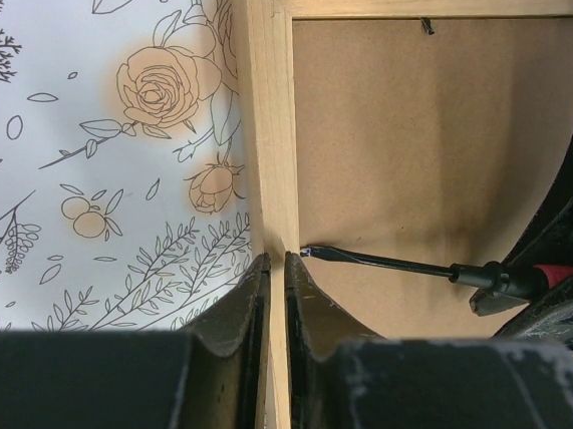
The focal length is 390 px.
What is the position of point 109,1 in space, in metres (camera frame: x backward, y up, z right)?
(-0.116, 0.064, -0.053)

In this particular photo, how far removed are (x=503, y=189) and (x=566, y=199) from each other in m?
0.036

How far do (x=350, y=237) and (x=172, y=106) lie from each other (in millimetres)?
96

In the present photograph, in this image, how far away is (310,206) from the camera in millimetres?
167

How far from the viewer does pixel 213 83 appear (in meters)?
0.136

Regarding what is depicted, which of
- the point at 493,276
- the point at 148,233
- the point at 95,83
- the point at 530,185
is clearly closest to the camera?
the point at 95,83

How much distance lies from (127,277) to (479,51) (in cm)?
17.7

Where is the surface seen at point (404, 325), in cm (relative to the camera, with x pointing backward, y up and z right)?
(-21.4, -6.0, 6.4)

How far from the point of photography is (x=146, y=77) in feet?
0.417

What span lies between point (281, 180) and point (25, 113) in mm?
84

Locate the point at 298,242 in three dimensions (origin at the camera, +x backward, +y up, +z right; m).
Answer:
(-0.158, -0.011, 0.005)

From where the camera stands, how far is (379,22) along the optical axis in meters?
0.153

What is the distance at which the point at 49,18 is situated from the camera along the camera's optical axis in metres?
0.112

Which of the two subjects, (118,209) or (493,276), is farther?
(493,276)

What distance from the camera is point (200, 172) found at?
145 millimetres

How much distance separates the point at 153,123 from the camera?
13.2 cm

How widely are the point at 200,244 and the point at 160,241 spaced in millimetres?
15

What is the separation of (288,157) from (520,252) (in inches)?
5.04

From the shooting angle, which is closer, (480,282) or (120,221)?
(120,221)

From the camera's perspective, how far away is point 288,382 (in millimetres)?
181

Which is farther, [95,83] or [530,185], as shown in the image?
[530,185]

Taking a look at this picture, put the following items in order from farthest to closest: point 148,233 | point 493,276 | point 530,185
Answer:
1. point 530,185
2. point 493,276
3. point 148,233

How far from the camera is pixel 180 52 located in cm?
12.9
